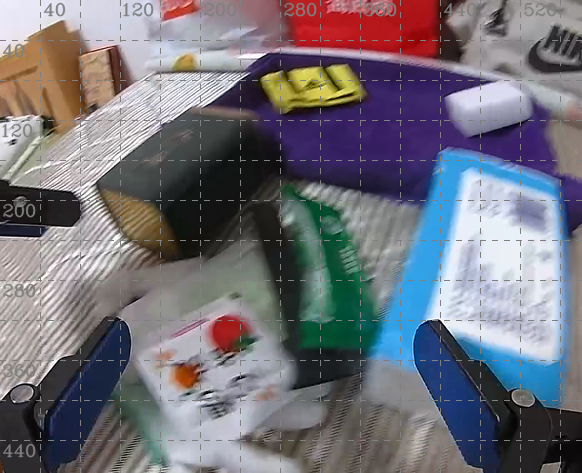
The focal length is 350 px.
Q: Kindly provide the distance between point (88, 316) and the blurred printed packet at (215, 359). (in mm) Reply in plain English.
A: About 136 mm.
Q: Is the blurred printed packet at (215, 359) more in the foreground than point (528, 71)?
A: yes
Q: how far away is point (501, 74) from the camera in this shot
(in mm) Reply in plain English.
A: Close to 363 mm.
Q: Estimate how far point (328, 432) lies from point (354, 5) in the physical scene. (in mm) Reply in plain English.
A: approx 509 mm
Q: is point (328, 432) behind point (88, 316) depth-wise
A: no
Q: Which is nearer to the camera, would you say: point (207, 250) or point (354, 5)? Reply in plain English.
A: I'd say point (207, 250).
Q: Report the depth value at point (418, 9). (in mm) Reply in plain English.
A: Looks like 388 mm.
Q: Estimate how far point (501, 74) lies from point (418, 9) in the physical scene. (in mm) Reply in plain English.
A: 144 mm or so.
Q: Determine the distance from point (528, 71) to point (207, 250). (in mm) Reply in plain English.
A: Approximately 441 mm.
